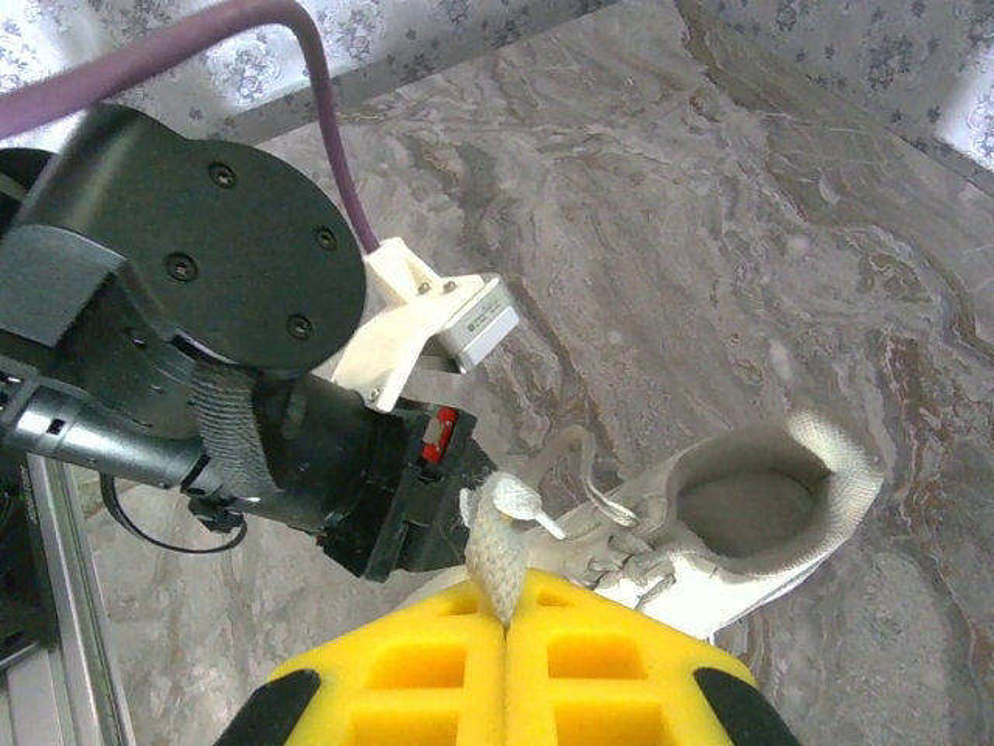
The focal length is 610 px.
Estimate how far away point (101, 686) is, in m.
0.330
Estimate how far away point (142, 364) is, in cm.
12.9
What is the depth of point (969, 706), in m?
0.305
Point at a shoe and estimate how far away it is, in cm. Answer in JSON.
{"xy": [722, 527], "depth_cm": 31.3}
